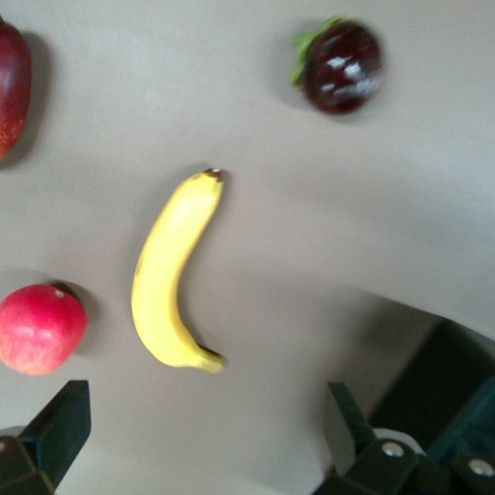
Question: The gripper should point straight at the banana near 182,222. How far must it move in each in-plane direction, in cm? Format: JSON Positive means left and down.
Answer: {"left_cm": 3.0, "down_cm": -7.2}

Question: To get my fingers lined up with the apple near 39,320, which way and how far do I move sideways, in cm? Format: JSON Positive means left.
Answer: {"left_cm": 15.2}

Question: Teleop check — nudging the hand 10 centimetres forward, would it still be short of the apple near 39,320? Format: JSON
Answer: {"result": true}

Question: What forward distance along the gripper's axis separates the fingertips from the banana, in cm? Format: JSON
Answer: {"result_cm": 16.2}

